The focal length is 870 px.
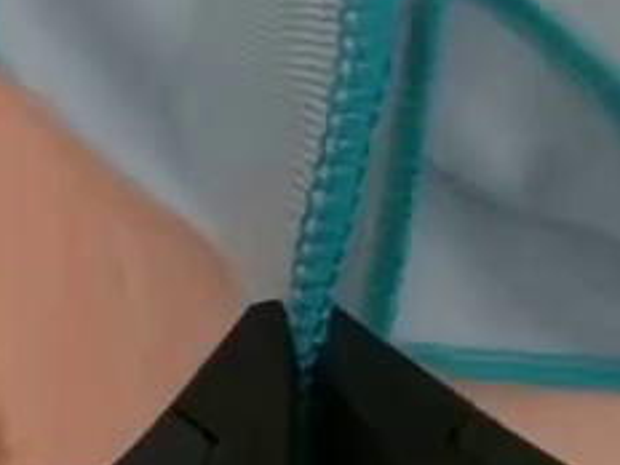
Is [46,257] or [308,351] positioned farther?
[46,257]

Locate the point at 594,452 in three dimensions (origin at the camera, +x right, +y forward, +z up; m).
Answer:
(0.051, 0.168, -0.040)

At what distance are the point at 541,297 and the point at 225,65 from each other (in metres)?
0.073

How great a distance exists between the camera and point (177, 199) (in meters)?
0.170

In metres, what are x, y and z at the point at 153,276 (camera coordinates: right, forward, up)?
(-0.032, 0.172, -0.009)

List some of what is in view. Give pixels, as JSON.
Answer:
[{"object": "stitched hem", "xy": [319, 268]}]

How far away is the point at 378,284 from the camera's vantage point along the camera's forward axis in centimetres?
16.4

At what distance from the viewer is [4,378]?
0.176 meters

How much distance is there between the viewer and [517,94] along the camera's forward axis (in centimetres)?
16.1

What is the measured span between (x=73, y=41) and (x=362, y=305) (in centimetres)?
7.8

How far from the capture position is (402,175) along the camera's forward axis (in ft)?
0.532

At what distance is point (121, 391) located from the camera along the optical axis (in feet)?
0.571

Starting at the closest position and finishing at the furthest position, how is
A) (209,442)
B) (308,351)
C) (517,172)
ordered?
(209,442), (308,351), (517,172)

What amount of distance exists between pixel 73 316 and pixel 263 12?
0.236 ft

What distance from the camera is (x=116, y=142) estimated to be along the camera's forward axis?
6.72 inches

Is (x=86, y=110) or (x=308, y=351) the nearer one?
(x=308, y=351)

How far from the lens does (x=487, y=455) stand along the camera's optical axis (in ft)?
0.226

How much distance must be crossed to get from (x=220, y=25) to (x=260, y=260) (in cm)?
4.6
